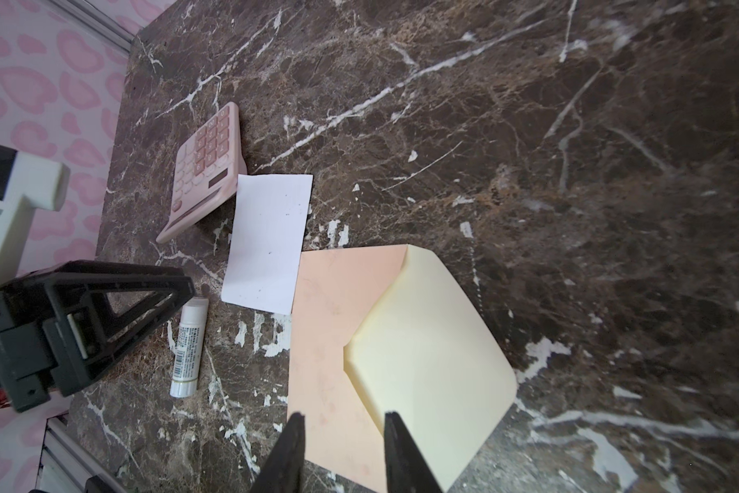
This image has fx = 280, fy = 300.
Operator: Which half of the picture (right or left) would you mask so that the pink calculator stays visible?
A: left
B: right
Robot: B: right
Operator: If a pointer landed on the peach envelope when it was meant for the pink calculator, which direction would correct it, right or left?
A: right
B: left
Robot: B: left
